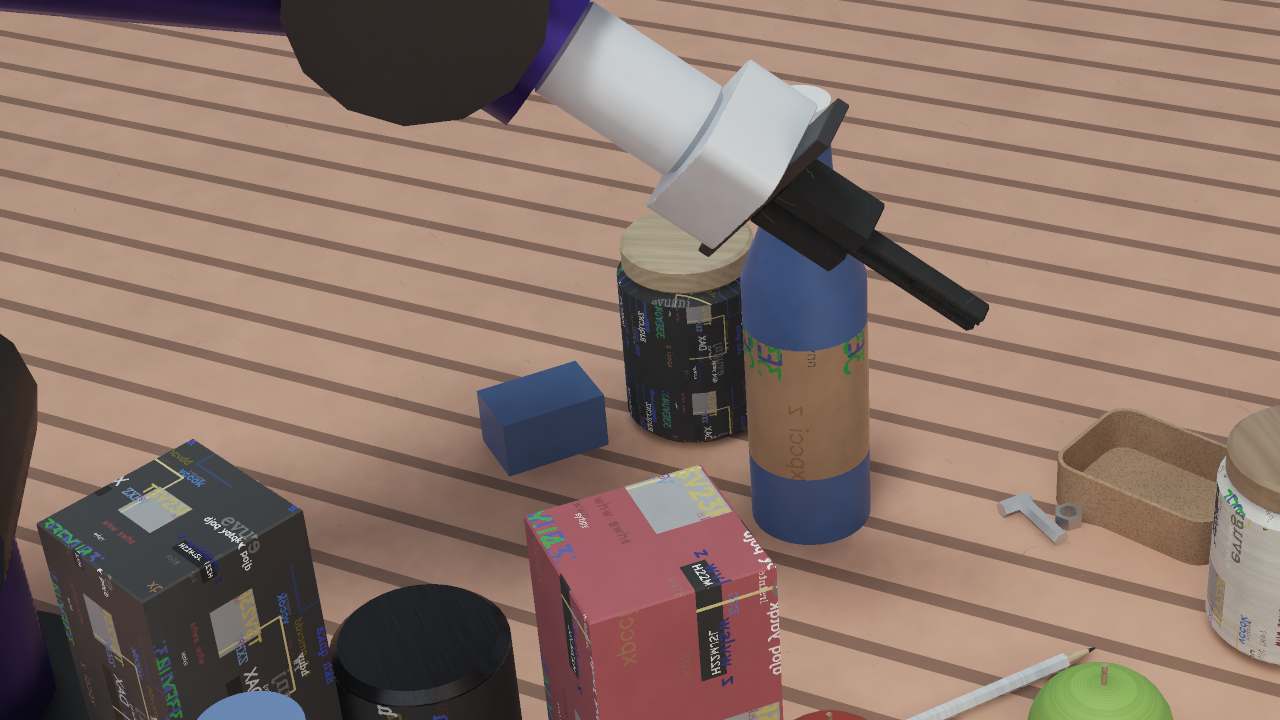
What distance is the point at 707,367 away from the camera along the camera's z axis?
3.792 ft

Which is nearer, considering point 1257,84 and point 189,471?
point 189,471

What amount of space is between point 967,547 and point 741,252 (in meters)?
0.188

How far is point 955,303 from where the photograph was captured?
3.079ft

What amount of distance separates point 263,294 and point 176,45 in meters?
0.383

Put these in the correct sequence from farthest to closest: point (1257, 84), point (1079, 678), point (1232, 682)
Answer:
point (1257, 84)
point (1232, 682)
point (1079, 678)

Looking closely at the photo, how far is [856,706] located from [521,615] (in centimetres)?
17.3

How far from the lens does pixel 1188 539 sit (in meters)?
1.069

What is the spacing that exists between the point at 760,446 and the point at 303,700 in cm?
31.3

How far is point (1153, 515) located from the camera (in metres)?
1.077

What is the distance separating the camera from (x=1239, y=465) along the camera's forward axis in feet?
3.203

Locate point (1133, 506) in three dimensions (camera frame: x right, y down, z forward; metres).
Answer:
(0.239, 0.071, 1.084)

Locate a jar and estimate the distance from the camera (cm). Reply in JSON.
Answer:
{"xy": [682, 331], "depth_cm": 114.3}

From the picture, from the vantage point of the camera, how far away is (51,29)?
1697mm

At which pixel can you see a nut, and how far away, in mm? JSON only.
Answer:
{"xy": [1068, 516], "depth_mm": 1114}

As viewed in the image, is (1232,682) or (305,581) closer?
(305,581)

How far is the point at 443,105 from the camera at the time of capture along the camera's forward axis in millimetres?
882

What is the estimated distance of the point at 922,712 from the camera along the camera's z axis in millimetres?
1003

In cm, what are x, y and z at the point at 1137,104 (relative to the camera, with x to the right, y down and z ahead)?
(32.8, -16.9, 147.5)
